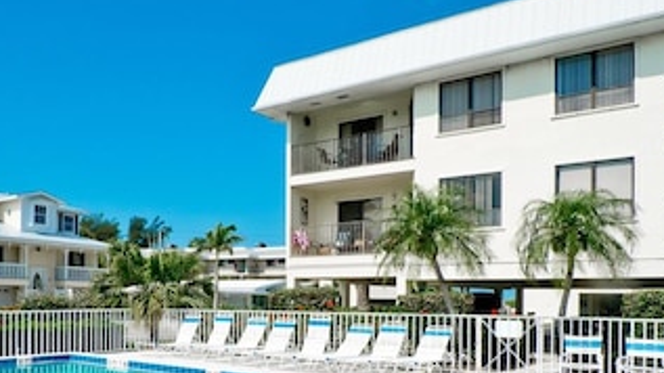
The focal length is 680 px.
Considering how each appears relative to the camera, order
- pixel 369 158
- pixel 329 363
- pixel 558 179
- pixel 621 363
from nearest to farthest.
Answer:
1. pixel 621 363
2. pixel 329 363
3. pixel 558 179
4. pixel 369 158

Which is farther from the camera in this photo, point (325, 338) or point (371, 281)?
point (371, 281)

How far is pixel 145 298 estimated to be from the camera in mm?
17457

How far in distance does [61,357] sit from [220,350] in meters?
3.79

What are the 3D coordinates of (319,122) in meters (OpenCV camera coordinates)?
(-0.50, -2.14, 23.66)

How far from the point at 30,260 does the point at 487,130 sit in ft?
86.4

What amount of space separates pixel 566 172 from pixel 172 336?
1093 cm

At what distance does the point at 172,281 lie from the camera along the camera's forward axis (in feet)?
63.2

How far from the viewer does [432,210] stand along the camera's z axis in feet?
49.5

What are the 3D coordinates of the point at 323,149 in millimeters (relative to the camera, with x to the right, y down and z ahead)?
(-339, -1176, 22975)

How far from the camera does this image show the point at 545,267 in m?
16.7

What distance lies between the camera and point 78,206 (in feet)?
133

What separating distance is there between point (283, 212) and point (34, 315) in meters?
9.86

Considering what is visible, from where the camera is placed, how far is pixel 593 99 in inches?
695

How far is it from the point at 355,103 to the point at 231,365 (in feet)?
37.4

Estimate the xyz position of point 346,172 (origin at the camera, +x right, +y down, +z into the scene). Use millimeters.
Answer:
(392, -376, 21137)

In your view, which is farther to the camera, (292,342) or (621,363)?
(292,342)

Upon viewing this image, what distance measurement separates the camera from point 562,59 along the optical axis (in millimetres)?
18238

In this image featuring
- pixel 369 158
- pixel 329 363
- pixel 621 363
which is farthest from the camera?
pixel 369 158

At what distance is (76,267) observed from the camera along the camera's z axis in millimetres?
37682

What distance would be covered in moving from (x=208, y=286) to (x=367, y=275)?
478cm

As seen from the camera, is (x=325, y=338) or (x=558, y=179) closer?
(x=325, y=338)

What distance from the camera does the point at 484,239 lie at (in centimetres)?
1827
